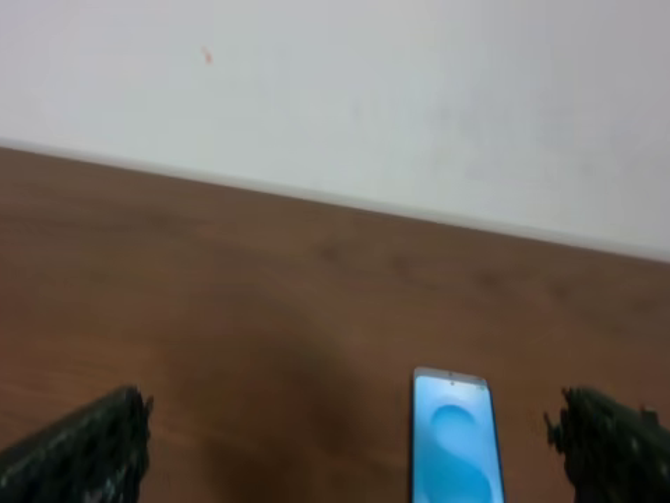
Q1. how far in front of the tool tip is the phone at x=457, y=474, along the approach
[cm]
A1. 18.0

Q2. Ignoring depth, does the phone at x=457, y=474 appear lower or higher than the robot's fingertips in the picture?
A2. lower

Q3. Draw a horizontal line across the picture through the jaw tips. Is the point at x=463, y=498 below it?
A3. yes

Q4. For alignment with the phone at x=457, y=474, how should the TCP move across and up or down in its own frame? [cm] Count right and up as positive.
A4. [+8.7, -25.2]

